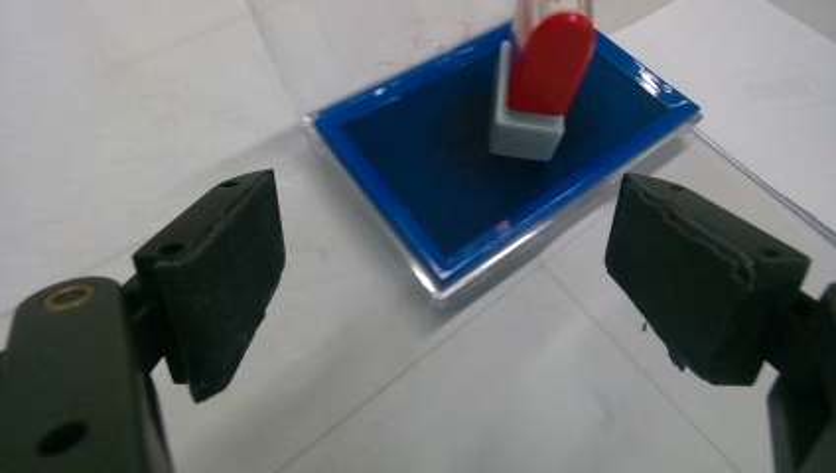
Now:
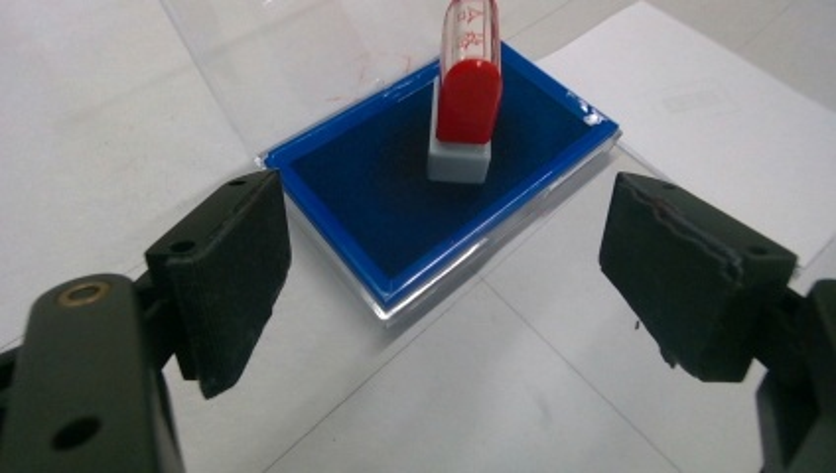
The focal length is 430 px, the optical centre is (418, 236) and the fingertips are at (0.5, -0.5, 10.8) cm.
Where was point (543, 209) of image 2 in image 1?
[610, 194]
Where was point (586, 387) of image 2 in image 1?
[652, 388]
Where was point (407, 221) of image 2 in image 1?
[465, 196]
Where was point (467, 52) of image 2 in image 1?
[560, 6]
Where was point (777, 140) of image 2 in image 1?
out of view
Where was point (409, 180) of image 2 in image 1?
[468, 152]
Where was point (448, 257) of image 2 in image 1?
[508, 237]
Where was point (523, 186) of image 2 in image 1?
[592, 167]
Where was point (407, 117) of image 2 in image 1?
[467, 85]
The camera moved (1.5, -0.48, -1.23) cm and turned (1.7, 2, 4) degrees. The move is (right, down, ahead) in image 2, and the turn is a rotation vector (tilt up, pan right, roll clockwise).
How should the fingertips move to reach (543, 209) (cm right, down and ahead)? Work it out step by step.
In image 1: (610, 194)
Lens distortion: small
Without the rotation = (610, 194) rotated by (-1.7, -2, -4) degrees = (589, 195)
Disparity in x = 589 − 543 = 46 px
Pixels from centre = 589 − 418 = 171 px
Depth = (focal length × move right − pixels from centre × move ahead) ÷ disparity = (430 × 1.5 − 171 × (-1.23)) ÷ 46 = (645 − (-210.33)) ÷ 46 = 855.33 ÷ 46 = 18.6 cm
Right of the camera = (x − centre x) × depth ÷ focal length = (543 − 418) × 18.6 ÷ 430 = 5.4 cm
Down from the camera = (y − centre y) × depth ÷ focal length = (209 − 236) × 18.6 ÷ 430 = -1.2 cm
Offset = (right, down, depth) − fingertips = (5.4, -1.2, 18.6) − (0.5, -0.5, 10.8) = (4.9, -0.7, 7.8) cm
If I closed now, would that point be between the fingertips? no
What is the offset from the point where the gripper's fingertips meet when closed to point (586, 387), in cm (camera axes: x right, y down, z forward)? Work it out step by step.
In image 1: (652, 388)
Lens distortion: small
Without the rotation = (652, 388) rotated by (-1.7, -2, -4) degrees = (645, 383)
Disparity in x = 645 − 586 = 59 px
Pixels from centre = 645 − 418 = 227 px
Depth = (focal length × move right − pixels from centre × move ahead) ÷ disparity = (430 × 1.5 − 227 × (-1.23)) ÷ 59 = (645 − (-279.21)) ÷ 59 = 924.21 ÷ 59 = 15.7 cm
Right of the camera = (x − centre x) × depth ÷ focal length = (586 − 418) × 15.7 ÷ 430 = 6.1 cm
Down from the camera = (y − centre y) × depth ÷ focal length = (387 − 236) × 15.7 ÷ 430 = 5.5 cm
Offset = (right, down, depth) − fingertips = (6.1, 5.5, 15.7) − (0.5, -0.5, 10.8) = (5.6, 6.0, 4.9) cm
If I closed now, would that point be between the fingertips? no
